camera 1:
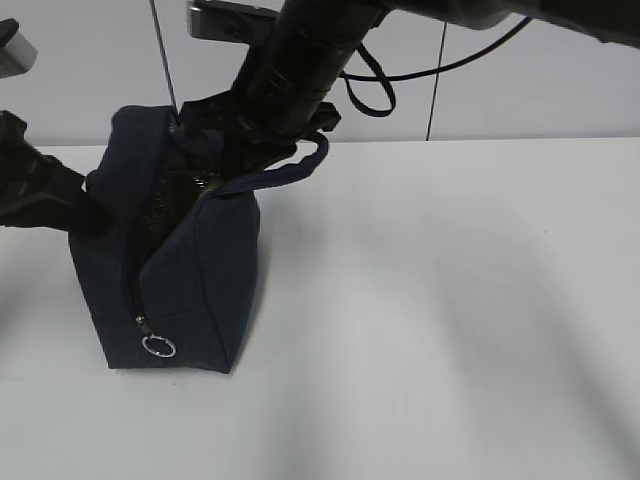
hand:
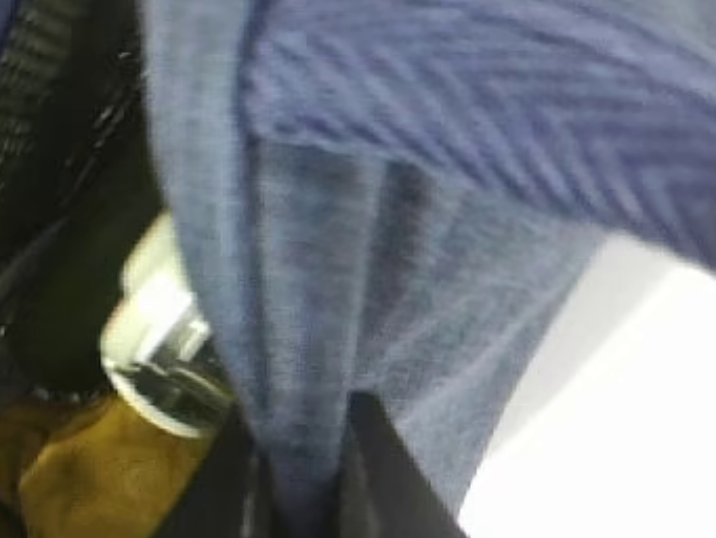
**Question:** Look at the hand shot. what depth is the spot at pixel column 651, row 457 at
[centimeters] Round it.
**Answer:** 29

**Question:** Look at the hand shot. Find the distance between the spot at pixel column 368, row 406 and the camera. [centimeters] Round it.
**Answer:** 11

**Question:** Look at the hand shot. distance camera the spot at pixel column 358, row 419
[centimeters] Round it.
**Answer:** 11

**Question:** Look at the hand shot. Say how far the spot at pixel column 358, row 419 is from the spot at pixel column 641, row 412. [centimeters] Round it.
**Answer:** 20

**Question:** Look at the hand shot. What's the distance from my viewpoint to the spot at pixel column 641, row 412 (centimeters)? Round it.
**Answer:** 29

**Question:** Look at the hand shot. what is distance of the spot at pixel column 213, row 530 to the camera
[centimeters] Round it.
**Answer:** 9

